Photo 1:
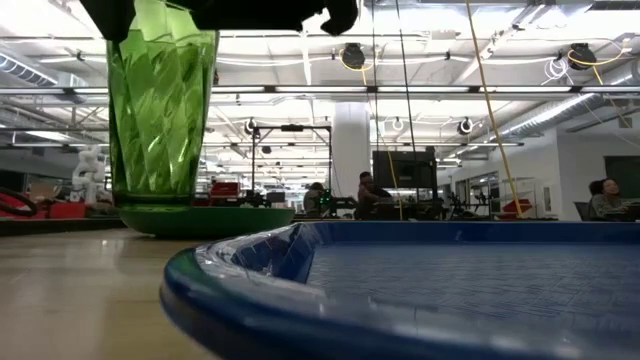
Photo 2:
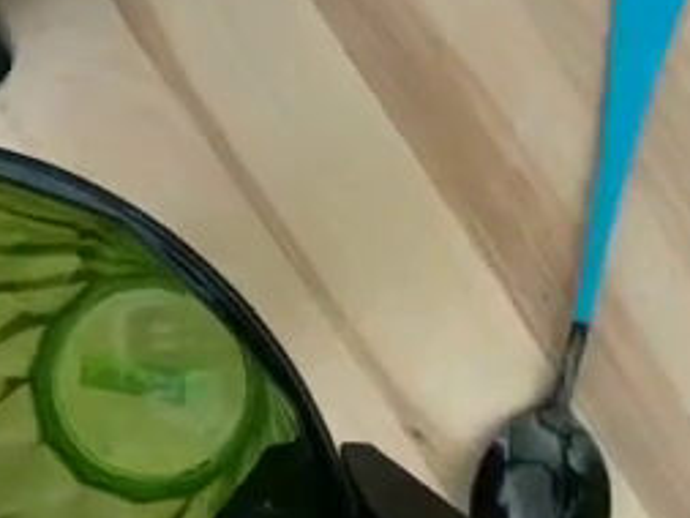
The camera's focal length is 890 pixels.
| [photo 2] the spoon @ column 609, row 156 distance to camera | 10.0 in |
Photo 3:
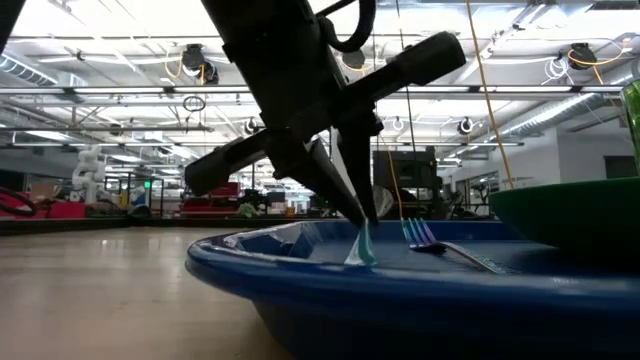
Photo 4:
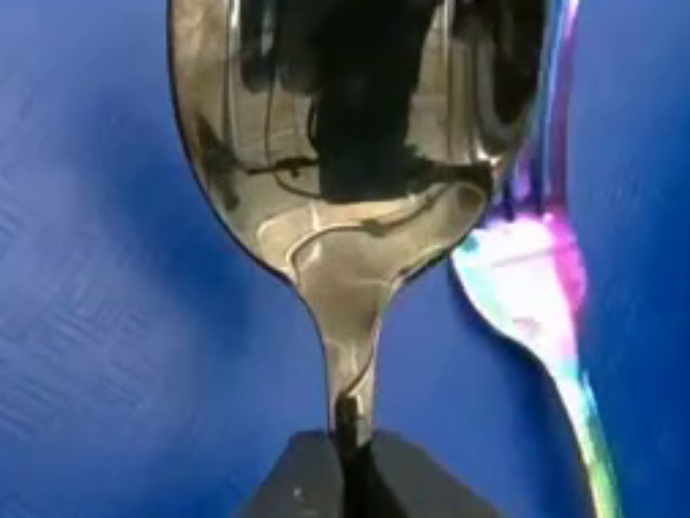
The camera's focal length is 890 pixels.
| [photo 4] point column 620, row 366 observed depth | 6.1 in |
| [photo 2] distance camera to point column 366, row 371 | 10.4 in |
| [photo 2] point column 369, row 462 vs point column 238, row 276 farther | point column 238, row 276 |
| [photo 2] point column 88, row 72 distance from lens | 10.0 in |
